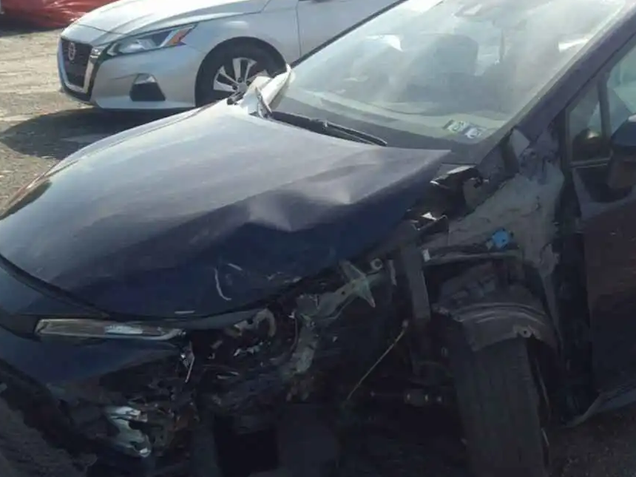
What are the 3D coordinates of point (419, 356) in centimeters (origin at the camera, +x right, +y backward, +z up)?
(30, -325, -35)

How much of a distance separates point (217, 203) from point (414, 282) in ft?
2.09

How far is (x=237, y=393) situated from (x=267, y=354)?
0.44 feet

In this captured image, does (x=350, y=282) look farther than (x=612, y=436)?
No

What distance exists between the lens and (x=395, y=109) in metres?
3.85

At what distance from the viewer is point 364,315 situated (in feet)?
10.5

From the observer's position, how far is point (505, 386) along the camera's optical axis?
3120 mm

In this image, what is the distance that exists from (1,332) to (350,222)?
1048 mm

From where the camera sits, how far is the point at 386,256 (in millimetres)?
3164

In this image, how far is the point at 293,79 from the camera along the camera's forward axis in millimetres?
4425

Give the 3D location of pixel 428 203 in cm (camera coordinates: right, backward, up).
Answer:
(33, -325, 11)

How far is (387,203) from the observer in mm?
3168

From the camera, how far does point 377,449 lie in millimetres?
3504

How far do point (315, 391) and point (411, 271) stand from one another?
1.48ft

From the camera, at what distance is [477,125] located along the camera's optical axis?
3527 mm

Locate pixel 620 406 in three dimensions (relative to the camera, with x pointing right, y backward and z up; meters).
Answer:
(1.01, -3.60, -0.57)

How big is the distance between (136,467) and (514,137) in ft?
4.91

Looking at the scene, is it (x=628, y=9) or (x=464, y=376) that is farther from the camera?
(x=628, y=9)

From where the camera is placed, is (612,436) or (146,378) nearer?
(146,378)

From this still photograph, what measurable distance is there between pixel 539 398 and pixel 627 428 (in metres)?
0.78

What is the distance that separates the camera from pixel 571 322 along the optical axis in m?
3.45
